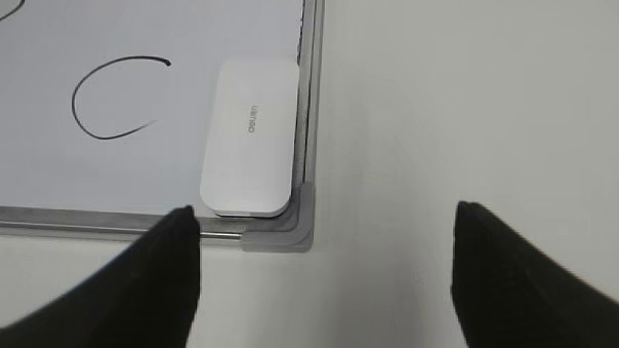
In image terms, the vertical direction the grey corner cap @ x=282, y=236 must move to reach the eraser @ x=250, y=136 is up.
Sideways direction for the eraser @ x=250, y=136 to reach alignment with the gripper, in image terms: right.
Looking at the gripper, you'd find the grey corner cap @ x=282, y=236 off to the left in this shot.
